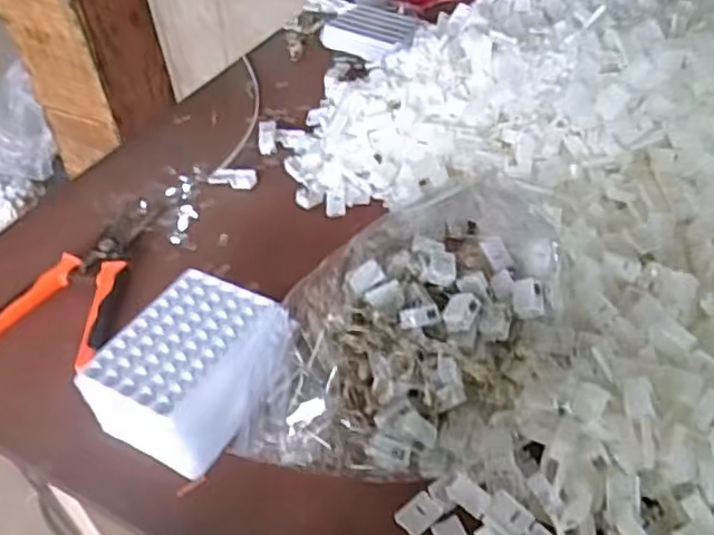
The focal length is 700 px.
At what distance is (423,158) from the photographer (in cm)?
66.0

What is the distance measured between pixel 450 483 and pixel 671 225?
27.0 centimetres

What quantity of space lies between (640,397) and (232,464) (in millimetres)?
282

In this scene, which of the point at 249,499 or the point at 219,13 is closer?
the point at 249,499

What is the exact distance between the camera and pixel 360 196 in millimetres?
701

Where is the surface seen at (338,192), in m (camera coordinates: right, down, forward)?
(-0.019, -0.077, 0.711)

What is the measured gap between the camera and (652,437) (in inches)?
16.62

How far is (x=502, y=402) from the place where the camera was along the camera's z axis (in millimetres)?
478

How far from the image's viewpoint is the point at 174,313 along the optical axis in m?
0.526

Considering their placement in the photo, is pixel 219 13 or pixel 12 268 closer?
pixel 12 268

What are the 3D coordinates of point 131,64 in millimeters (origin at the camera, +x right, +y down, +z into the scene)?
(-468, -422, 1443)

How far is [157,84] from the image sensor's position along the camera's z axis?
1.509 meters

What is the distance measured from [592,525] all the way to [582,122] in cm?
32.1

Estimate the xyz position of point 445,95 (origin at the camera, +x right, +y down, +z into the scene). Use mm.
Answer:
(84, -164, 663)

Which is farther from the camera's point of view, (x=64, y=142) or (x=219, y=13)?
(x=64, y=142)

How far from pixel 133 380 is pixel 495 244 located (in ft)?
0.985

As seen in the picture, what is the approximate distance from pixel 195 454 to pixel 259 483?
0.050m

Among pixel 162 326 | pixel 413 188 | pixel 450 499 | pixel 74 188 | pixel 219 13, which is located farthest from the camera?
pixel 219 13

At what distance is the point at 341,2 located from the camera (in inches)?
42.24

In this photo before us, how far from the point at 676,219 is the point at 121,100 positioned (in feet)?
3.966

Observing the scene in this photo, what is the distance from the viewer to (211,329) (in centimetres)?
51.2

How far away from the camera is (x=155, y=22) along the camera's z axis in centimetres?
144.0

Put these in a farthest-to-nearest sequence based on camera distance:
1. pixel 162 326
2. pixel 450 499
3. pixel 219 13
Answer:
pixel 219 13
pixel 162 326
pixel 450 499
